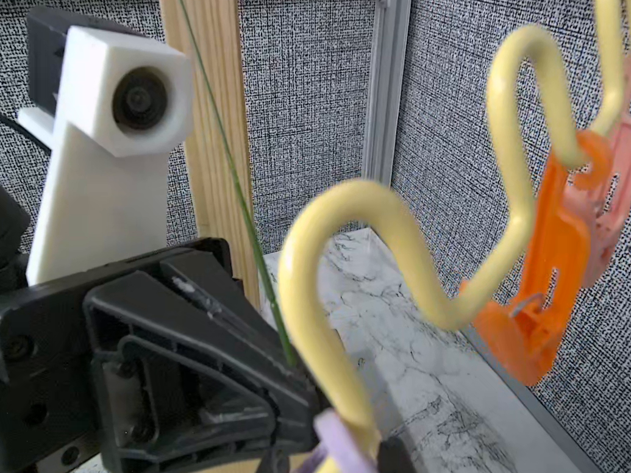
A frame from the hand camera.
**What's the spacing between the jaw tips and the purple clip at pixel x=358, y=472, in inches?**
About 1.2 in.

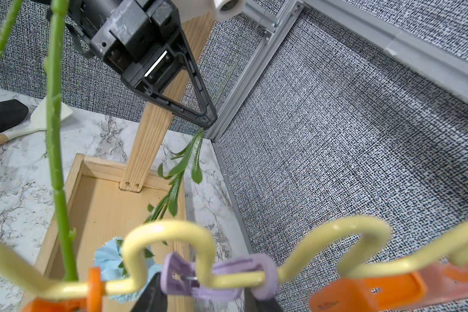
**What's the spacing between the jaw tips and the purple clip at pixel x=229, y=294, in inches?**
About 0.5 in.

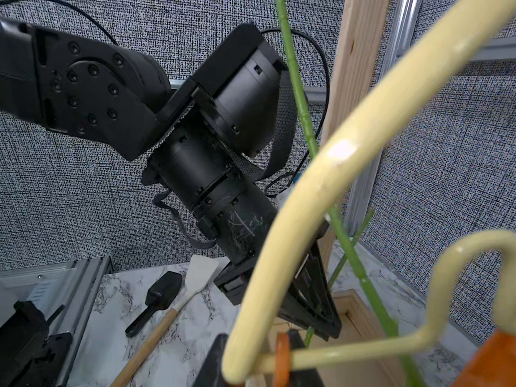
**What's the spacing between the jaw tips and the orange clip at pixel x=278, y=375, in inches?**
About 1.1 in.

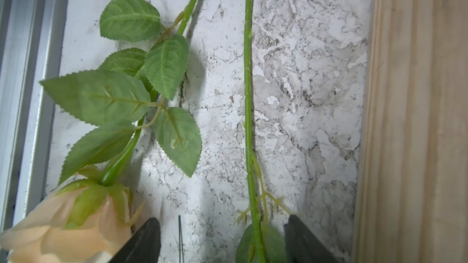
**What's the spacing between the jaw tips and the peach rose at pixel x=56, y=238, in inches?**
About 3.2 in.

